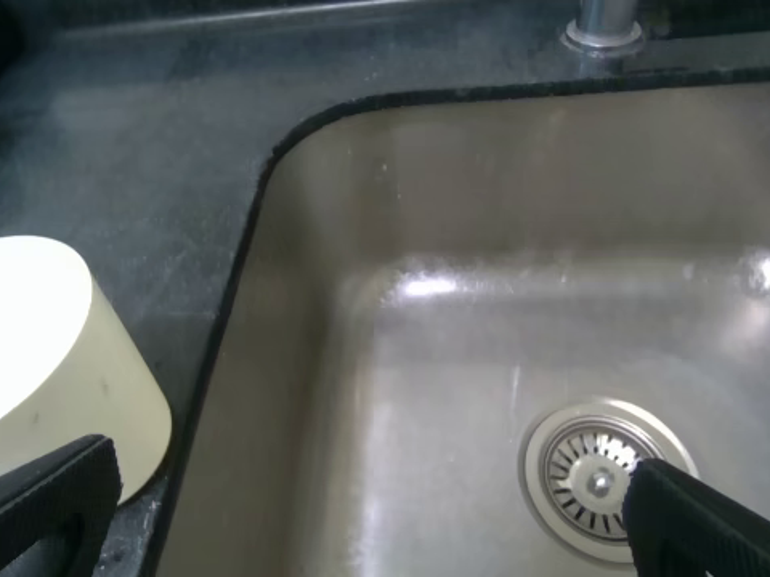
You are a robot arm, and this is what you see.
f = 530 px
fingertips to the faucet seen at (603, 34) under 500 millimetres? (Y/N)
Y

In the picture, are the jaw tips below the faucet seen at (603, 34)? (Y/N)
Y.

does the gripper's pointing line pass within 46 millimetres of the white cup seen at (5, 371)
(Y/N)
N

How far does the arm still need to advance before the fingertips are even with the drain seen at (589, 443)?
Roughly 21.7 centimetres ahead of the tips.

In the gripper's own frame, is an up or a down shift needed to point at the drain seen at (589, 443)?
Shift down.

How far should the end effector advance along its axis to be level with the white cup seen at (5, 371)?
Roughly 3.8 centimetres ahead of the tips.

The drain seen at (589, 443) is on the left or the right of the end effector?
Right for the drain seen at (589, 443).

